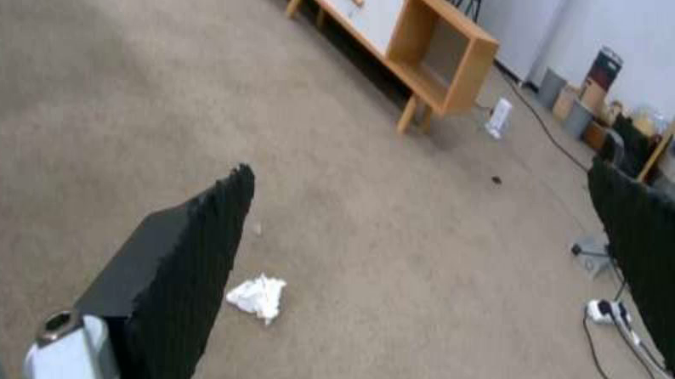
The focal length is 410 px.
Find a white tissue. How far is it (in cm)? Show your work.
Position in the image: (258, 297)
Edges: (240, 283), (280, 305)
Size in pixels = √((280 - 240)² + (305 - 283)²) = 46 px
True size ≈ 7.7 cm
Depth = focal length · true size / size in pixels = 410 · 7.7 / 46 = 68.6 cm
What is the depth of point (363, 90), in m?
1.75
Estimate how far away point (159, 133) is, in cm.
91.3
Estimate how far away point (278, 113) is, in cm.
124.8
